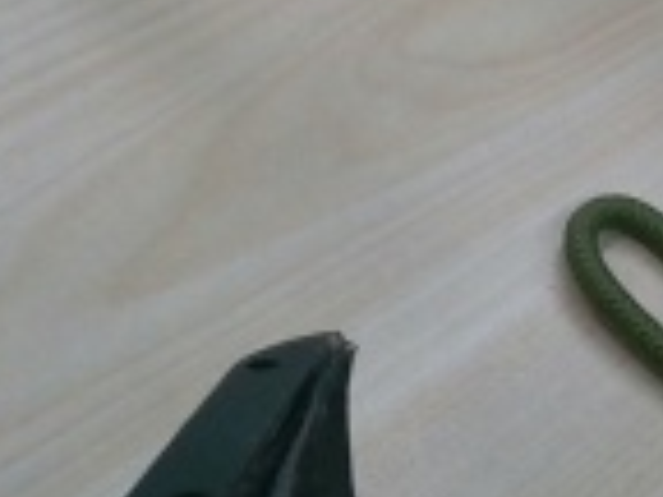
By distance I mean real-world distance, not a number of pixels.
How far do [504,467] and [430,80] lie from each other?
0.095 m

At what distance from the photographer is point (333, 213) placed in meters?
0.216

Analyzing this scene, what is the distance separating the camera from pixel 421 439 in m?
0.187

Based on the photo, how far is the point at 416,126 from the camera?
0.228m

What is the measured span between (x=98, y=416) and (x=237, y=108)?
0.250 feet

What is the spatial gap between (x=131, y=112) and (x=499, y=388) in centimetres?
10.1

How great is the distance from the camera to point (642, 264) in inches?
8.10

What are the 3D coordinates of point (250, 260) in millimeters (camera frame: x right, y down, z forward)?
(-15, 3, 210)

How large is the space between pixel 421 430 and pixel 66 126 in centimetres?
10.2

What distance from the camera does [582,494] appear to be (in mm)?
179

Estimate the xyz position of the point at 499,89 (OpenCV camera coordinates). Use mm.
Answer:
(40, -37, 233)

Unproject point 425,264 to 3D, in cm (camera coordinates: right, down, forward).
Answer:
(2.0, 0.3, 20.8)

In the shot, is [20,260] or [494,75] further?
[494,75]

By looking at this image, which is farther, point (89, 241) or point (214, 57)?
point (214, 57)

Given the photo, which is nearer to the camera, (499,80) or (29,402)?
(29,402)

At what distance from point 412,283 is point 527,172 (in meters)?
0.039

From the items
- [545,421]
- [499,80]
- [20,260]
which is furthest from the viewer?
[499,80]

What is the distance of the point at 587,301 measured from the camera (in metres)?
0.201

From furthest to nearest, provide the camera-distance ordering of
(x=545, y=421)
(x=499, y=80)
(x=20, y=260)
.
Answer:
(x=499, y=80), (x=20, y=260), (x=545, y=421)

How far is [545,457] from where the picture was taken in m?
0.184

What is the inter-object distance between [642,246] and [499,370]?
0.143 ft

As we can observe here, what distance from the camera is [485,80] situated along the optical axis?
23.5cm

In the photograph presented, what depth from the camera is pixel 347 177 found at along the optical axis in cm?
22.1
